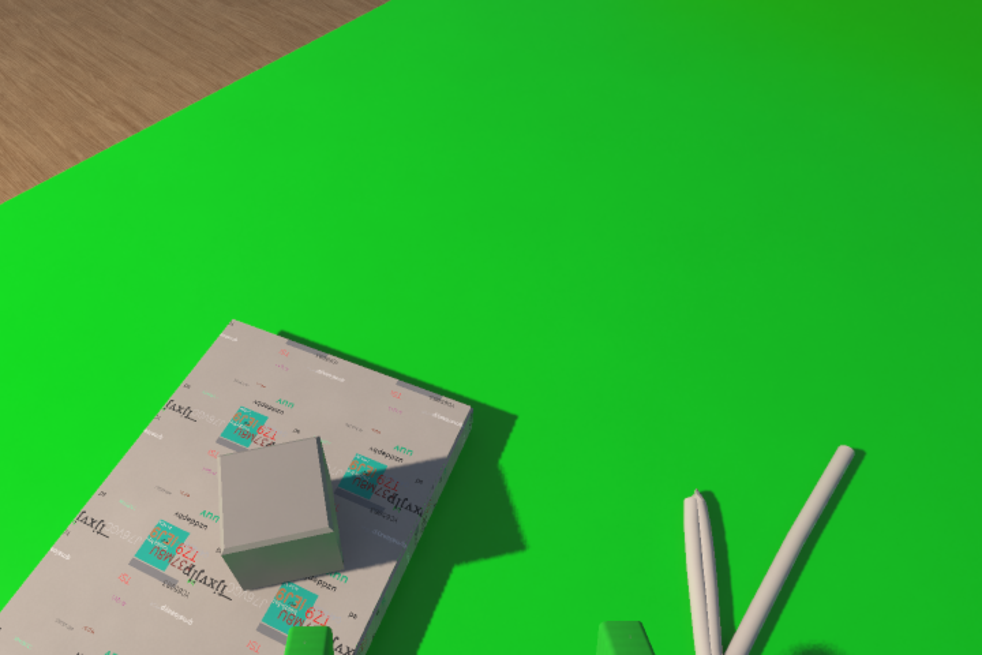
To touch the point at (606, 146), the robot must shift its gripper 11 centimetres to the right, 7 centimetres up and 31 centimetres forward.
In the wrist view, the vertical jog that puts the tool tip in line with the point at (495, 77) is 10 centimetres up.
From the hand's current position, the cube is to the left.
Measured from the fingertips in the gripper frame, the point at (864, 163) lies 25 centimetres to the right, 6 centimetres up and 29 centimetres forward.
